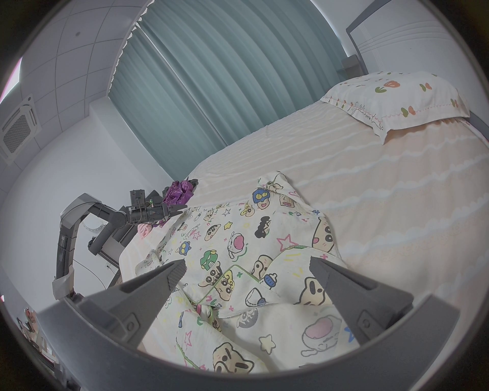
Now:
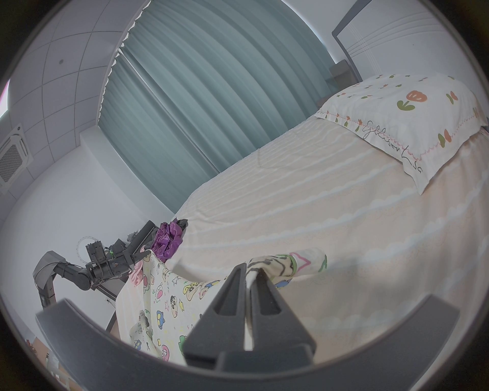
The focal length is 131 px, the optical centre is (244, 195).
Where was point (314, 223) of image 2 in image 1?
[305, 161]
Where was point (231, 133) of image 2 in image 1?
[243, 109]
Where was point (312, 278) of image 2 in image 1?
[301, 186]
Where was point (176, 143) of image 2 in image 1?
[188, 115]
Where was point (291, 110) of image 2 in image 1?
[301, 94]
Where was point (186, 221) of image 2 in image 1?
[196, 180]
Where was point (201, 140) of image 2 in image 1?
[212, 113]
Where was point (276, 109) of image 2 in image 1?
[287, 91]
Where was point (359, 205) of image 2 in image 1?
[337, 150]
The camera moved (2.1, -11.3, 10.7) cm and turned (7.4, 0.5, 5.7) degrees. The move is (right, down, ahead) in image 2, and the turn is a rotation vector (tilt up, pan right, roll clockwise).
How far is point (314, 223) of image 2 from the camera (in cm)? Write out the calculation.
Match in image 1: (305, 161)
Lens distortion: too large to triangulate
Depth by eye ≈ 22.2 cm
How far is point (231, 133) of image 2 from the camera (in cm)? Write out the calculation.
Match in image 1: (243, 109)
Lens distortion: too large to triangulate
Depth by eye ≈ 130.7 cm
